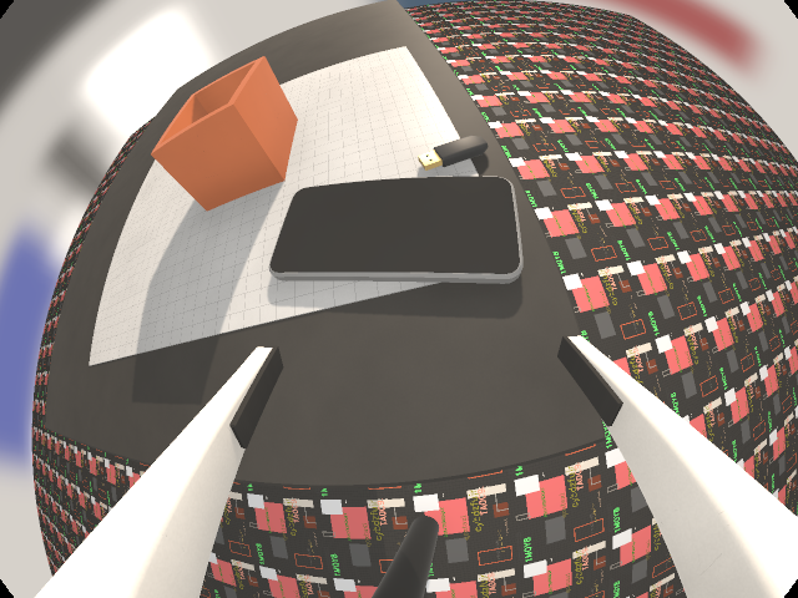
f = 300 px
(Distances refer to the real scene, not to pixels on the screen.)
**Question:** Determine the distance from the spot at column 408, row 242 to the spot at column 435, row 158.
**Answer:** 67 millimetres

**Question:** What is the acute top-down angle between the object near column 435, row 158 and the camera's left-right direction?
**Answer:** 20°

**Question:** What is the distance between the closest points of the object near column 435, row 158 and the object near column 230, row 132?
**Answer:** 102 millimetres

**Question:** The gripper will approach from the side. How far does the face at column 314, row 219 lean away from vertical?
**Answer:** 90°

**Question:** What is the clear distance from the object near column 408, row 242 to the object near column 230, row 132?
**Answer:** 30 millimetres

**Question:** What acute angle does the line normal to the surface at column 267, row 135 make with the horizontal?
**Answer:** 0°

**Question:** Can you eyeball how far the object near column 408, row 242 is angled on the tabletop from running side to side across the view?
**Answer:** 6°

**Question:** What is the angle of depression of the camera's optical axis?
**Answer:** 65°

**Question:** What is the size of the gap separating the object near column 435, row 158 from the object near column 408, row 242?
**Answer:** 10 millimetres

